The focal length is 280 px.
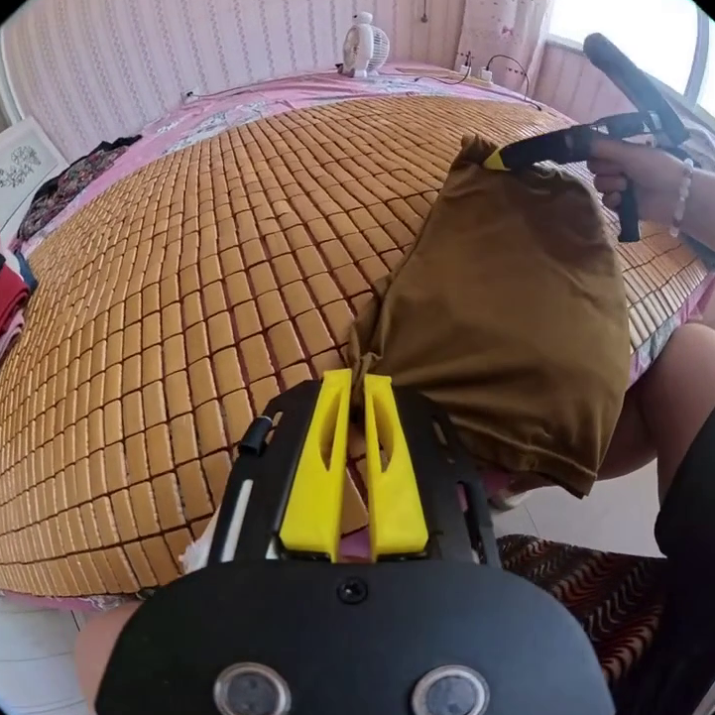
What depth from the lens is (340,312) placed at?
0.265m

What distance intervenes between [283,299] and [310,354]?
0.248 ft

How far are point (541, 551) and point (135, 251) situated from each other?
0.965 metres

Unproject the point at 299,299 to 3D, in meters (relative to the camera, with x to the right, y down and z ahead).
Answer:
(-0.058, -0.058, 0.276)

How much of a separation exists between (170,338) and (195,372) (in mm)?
64

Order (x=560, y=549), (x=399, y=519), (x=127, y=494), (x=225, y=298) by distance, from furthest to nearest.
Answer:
(x=560, y=549), (x=225, y=298), (x=127, y=494), (x=399, y=519)

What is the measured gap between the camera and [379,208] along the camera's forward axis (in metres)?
0.343

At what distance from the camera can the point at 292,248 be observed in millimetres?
313

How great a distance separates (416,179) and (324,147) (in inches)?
9.14

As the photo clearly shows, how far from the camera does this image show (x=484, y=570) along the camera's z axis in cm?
4.5

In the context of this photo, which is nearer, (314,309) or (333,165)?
(314,309)

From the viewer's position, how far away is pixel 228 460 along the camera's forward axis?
7.88 inches

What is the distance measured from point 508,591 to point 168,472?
0.260 m

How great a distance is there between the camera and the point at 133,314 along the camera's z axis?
28.5cm

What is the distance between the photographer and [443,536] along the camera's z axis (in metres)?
0.058

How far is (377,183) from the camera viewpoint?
0.379m

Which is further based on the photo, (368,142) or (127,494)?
(368,142)

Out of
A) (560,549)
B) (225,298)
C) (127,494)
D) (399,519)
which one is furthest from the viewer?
(560,549)

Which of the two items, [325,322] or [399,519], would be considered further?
[325,322]

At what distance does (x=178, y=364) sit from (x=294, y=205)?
0.871 ft

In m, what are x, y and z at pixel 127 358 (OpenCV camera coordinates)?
(-0.267, -0.002, 0.259)

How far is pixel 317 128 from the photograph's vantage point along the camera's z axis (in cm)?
53.7

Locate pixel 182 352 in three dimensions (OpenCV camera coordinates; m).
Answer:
(-0.179, -0.007, 0.254)
